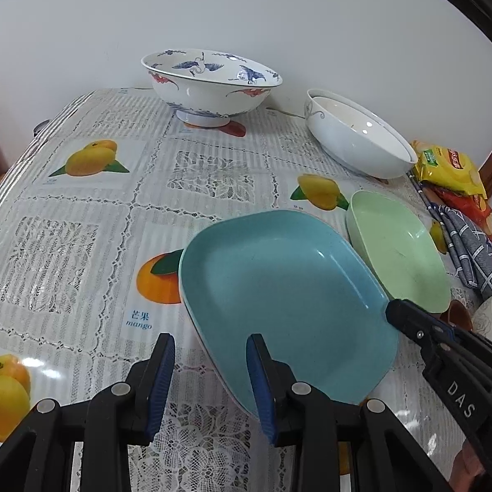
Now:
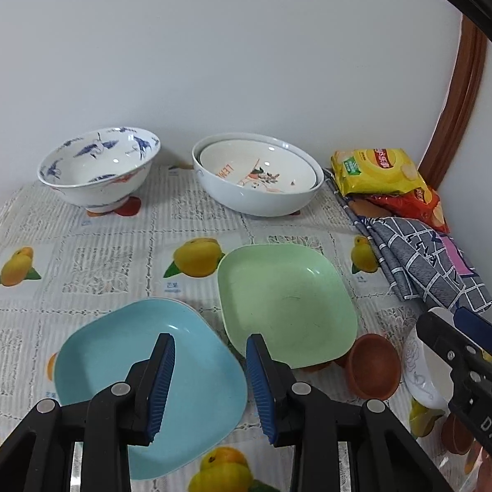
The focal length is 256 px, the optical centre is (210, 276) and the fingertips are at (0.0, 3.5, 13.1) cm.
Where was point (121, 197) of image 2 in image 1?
[233, 114]
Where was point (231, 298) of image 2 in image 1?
[360, 236]
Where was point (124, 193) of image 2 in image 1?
[240, 110]
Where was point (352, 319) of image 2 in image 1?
[446, 283]
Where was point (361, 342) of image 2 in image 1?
[453, 304]
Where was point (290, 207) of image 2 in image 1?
[390, 172]
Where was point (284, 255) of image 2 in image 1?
[393, 213]
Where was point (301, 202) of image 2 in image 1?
[398, 171]
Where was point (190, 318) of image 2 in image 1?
[337, 244]
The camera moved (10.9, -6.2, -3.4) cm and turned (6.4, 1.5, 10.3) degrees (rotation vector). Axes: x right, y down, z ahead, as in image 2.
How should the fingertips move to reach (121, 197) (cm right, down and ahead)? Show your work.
Same point in image 1: (233, 114)
Lens distortion: too large to triangulate
Depth ≈ 30.9 cm
Right of the camera ≈ -11.6 cm
Down from the camera ≈ -10.4 cm
From the fingertips = (right, down, depth) - fingertips = (-11.6, -10.4, 30.9) - (0.0, 3.5, 13.1) = (-11.6, -13.9, 17.8) cm
Is that point where the fingertips would close? no
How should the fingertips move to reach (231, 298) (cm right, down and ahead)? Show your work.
Same point in image 1: (360, 236)
Lens distortion: too large to triangulate
Depth ≈ 26.8 cm
Right of the camera = (x - centre x) · depth / focal length = (231 - 210) · 26.8 / 256 = 2.2 cm
Down from the camera = (y - centre y) · depth / focal length = (298 - 276) · 26.8 / 256 = 2.3 cm
From the fingertips = (right, down, depth) - fingertips = (2.2, 2.3, 26.8) - (0.0, 3.5, 13.1) = (2.2, -1.2, 13.7) cm
Is that point where the fingertips would close? no
